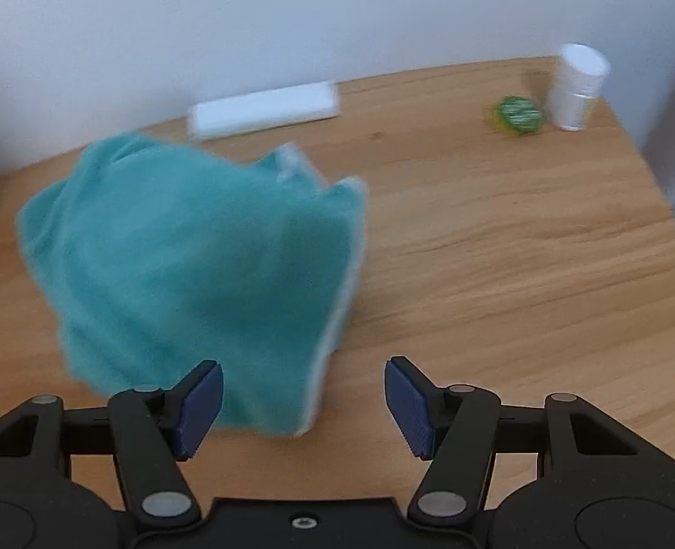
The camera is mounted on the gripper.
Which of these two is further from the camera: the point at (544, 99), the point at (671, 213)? the point at (544, 99)
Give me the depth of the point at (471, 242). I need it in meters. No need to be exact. 0.32 metres
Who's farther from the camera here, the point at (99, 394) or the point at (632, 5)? the point at (632, 5)
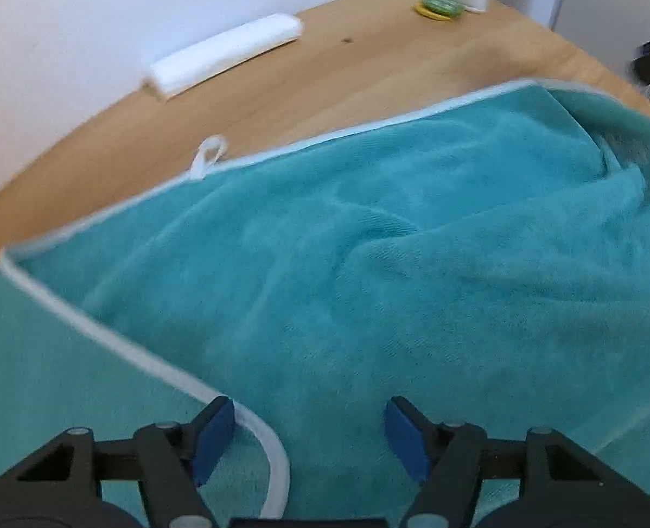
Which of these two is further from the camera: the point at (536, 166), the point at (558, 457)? the point at (536, 166)
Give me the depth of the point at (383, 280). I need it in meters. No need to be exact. 0.19 metres
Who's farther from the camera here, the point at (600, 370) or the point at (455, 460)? the point at (600, 370)
